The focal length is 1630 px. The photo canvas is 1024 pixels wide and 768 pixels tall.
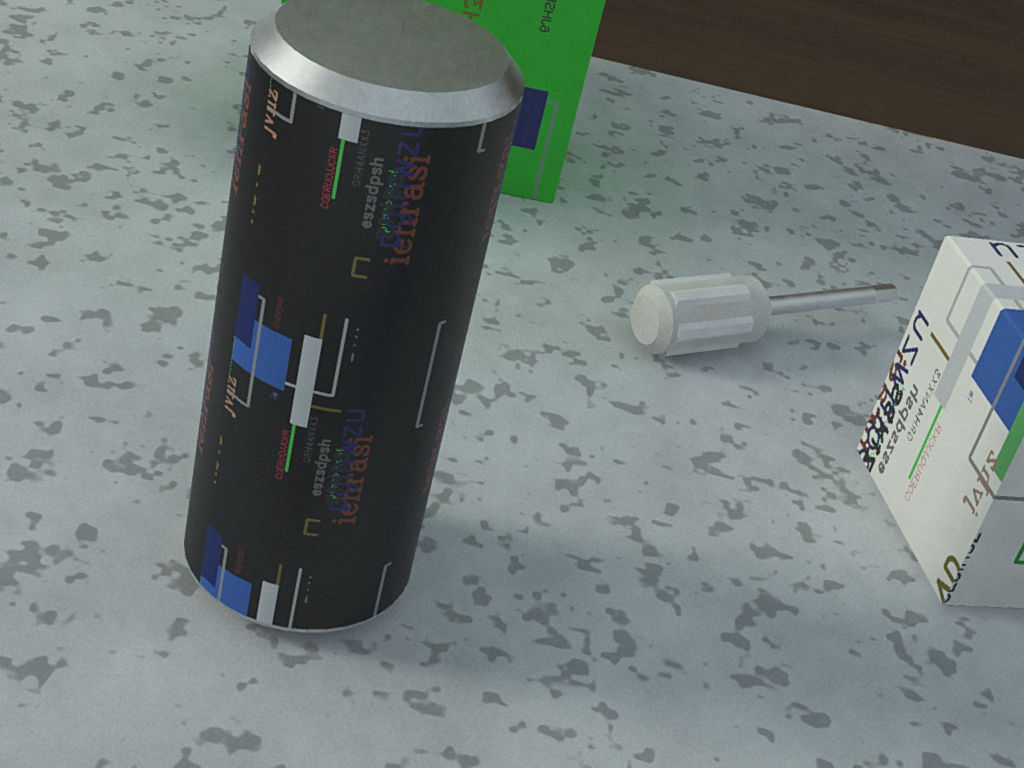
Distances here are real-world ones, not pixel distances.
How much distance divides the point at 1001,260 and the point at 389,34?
7.68 inches

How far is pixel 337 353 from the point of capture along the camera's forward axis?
12.51 inches

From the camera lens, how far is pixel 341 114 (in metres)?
0.290

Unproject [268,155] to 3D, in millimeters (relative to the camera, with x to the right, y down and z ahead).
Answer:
(-45, -42, 303)

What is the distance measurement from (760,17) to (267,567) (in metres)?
0.548

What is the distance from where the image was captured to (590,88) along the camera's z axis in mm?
651

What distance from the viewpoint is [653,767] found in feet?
1.162

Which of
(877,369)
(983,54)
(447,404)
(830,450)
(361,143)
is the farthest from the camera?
(983,54)

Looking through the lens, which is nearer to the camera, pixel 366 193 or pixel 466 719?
pixel 366 193

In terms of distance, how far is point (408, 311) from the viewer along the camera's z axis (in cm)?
31.6

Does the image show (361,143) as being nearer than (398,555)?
Yes

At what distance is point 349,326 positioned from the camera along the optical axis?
12.38 inches

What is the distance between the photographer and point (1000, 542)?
0.412 m

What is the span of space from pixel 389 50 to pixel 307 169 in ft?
0.092

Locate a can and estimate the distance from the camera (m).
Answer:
(343, 302), 0.311 m

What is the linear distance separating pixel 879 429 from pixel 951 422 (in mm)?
39

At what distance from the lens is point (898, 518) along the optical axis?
447mm

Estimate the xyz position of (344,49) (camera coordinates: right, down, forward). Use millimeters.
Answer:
(-31, -62, 300)
